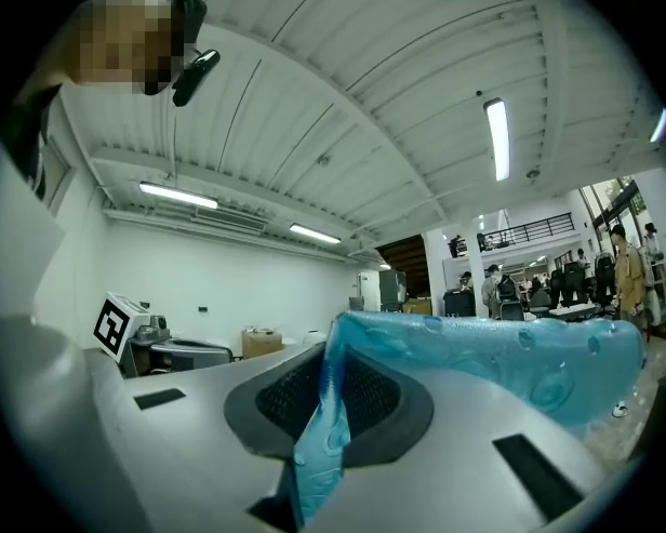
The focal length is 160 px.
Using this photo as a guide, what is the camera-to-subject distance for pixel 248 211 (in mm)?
2749

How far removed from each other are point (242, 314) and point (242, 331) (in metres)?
0.36

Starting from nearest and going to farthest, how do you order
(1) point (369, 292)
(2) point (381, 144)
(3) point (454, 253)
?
(2) point (381, 144)
(1) point (369, 292)
(3) point (454, 253)

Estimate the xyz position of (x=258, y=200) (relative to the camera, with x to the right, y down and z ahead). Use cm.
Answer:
(-108.7, -96.8, 218.8)

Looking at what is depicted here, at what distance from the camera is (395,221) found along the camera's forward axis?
3.28m

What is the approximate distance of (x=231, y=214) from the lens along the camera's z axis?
257.8 centimetres

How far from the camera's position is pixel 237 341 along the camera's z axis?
294.6 centimetres

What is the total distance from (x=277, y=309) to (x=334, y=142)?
3446 mm

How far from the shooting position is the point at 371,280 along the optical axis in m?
5.89

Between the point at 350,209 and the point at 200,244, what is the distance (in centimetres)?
312.2

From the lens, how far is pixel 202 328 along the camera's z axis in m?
2.59

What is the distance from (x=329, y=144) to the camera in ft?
5.09

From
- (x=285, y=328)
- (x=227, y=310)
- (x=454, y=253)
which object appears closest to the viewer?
(x=227, y=310)

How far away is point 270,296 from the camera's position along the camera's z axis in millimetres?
3622

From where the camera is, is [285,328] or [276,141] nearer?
[276,141]

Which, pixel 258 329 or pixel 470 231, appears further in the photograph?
pixel 258 329

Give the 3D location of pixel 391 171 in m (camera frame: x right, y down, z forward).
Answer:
(0.788, -1.278, 1.940)

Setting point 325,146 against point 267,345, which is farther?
point 267,345

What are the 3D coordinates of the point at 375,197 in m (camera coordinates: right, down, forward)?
(0.700, -1.138, 2.517)

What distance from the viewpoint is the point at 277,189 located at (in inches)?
89.21

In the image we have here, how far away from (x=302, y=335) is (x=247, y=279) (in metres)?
1.91

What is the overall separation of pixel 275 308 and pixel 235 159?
10.003 feet

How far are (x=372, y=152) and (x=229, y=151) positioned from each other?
1.67 meters
